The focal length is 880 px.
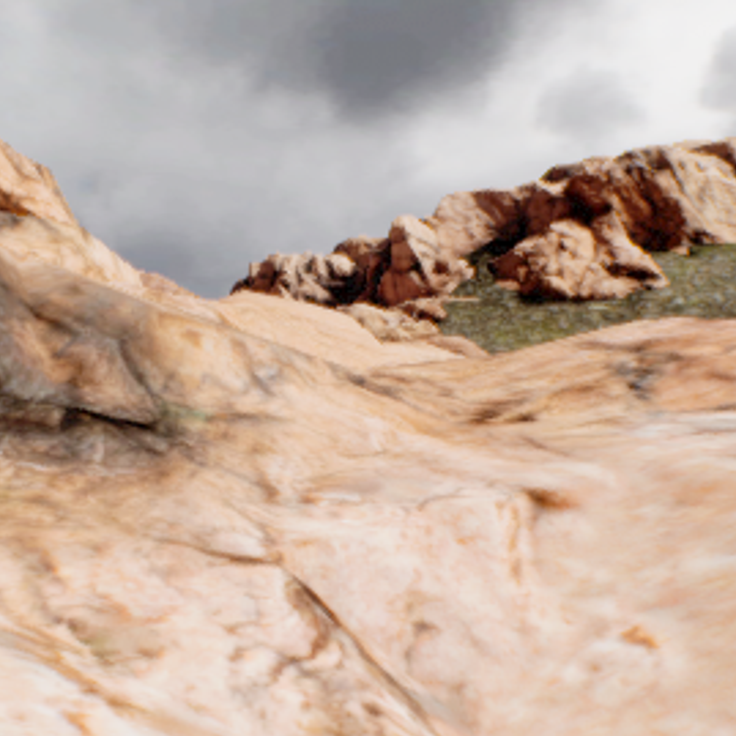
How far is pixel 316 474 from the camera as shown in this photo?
11.2 metres

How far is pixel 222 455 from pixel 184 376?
6.62ft

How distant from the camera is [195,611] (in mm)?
7204

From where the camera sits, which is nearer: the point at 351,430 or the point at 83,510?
the point at 83,510

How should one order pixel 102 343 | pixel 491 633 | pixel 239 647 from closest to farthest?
pixel 239 647, pixel 491 633, pixel 102 343

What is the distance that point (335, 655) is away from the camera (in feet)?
22.8

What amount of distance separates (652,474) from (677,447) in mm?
1036

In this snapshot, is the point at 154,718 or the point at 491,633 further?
the point at 491,633

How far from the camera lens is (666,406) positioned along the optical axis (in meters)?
14.0

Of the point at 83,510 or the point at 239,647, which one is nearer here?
the point at 239,647

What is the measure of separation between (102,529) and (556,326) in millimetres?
74029

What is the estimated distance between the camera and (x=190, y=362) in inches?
500

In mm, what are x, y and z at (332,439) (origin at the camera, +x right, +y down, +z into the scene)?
(-578, 1064, 12511)

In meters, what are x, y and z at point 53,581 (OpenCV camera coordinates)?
(-2.78, 1.89, 7.25)

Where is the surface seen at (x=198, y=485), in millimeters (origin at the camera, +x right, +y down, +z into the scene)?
(-1949, 1353, 9613)

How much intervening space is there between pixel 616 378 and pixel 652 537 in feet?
19.1

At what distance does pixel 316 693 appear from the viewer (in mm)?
6377

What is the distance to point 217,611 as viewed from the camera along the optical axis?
7.27m

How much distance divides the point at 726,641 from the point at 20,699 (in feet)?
19.5

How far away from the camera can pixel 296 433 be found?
40.4 feet

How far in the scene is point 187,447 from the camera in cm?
1081

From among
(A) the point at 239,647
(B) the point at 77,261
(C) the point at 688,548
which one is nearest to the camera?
(A) the point at 239,647

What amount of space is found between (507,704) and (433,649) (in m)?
0.79
